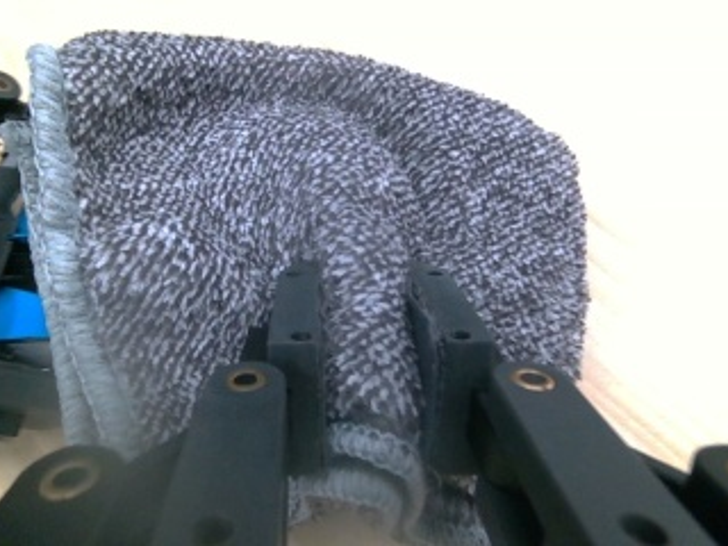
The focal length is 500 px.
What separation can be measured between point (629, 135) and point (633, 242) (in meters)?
0.051

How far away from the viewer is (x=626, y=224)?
177 millimetres

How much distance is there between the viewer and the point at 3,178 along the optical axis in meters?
0.126

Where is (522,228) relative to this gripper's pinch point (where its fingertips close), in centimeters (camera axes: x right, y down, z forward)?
(3.9, -1.7, 0.7)

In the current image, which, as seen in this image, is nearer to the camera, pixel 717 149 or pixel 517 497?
pixel 517 497

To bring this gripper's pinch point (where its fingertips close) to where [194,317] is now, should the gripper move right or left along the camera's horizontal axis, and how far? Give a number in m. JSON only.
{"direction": "left", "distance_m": 0.028}

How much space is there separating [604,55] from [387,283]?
0.191m

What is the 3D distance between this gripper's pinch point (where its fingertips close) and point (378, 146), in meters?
0.037

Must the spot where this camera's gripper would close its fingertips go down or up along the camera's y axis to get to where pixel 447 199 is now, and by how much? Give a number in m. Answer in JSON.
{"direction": "up", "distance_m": 0.024}

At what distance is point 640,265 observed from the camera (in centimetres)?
16.9

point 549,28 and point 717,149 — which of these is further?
point 549,28

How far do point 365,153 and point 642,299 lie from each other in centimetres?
10.5

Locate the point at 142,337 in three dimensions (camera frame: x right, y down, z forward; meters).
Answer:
(-0.037, 0.011, 0.080)

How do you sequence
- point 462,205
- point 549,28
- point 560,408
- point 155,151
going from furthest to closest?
point 549,28, point 462,205, point 155,151, point 560,408

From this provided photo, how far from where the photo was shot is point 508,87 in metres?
0.208

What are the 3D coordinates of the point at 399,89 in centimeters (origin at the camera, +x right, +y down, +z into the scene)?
(0.9, -4.7, 12.9)

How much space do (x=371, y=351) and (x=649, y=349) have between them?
0.111 m

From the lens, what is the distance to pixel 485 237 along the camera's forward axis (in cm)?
11.4

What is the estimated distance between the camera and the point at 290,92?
0.118 metres

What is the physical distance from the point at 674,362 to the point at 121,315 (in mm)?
151

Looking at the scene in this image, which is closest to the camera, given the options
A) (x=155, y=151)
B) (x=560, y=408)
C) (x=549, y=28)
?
(x=560, y=408)

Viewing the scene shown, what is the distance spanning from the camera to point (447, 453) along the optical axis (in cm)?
7.7

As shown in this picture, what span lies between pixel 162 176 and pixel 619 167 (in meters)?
0.165

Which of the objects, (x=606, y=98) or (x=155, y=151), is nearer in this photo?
(x=155, y=151)

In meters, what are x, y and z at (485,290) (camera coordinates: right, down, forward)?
(0.025, 0.004, 0.106)

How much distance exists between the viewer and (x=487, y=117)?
0.138m

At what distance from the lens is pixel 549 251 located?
0.120m
